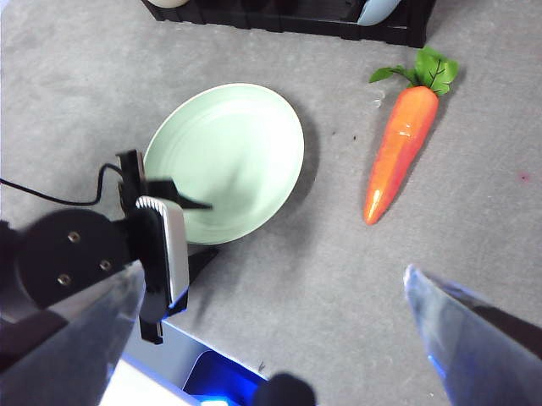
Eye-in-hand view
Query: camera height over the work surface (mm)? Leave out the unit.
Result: 362
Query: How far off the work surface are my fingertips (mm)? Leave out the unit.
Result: 235
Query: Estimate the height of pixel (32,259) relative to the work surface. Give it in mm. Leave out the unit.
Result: 206
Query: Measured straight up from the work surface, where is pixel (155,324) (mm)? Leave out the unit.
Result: 121
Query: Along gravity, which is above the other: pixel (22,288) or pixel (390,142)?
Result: pixel (22,288)
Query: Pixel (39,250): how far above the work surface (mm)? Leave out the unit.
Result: 204
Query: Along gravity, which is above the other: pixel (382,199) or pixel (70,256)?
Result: pixel (70,256)
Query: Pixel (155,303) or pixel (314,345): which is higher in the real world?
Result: pixel (155,303)
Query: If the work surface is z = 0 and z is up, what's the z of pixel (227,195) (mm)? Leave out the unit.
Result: 0
